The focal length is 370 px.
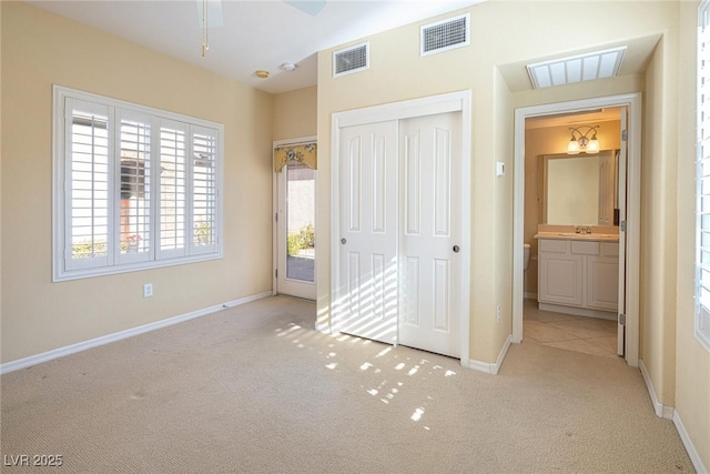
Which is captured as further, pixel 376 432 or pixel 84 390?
pixel 84 390

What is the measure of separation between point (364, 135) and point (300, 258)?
2238 millimetres

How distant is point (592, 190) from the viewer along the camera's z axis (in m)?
4.72

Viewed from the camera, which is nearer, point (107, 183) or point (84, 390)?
point (84, 390)

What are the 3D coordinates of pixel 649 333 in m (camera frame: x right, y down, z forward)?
(2.04, 0.67, 2.56)

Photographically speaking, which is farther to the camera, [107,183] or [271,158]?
[271,158]

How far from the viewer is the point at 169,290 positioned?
3916 millimetres

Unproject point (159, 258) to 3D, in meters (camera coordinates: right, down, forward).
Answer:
(-2.02, 0.22, 3.80)

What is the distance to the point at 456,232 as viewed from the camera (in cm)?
293

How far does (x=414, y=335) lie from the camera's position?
3207 mm

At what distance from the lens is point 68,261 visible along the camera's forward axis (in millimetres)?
3100

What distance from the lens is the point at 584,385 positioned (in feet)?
8.44

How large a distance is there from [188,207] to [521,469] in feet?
12.4

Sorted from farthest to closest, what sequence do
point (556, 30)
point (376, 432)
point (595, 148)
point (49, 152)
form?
1. point (595, 148)
2. point (49, 152)
3. point (556, 30)
4. point (376, 432)

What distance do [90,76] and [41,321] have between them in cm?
210

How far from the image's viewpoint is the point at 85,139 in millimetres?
3174

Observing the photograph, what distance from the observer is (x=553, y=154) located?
497cm

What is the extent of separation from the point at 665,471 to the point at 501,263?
1610 mm

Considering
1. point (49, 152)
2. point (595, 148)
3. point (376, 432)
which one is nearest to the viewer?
point (376, 432)

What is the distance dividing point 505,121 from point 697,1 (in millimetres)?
1344

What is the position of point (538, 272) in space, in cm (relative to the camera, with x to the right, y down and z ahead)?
(229, 44, 460)

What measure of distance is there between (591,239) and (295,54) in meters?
3.83

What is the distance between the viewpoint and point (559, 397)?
2.40 metres
